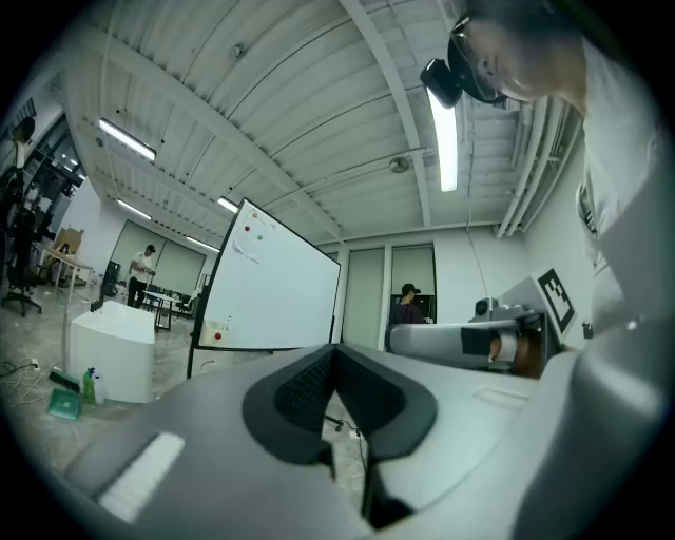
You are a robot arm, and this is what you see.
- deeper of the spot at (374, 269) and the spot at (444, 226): the spot at (374, 269)
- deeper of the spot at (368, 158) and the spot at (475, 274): the spot at (475, 274)
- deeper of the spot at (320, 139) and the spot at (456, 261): the spot at (456, 261)
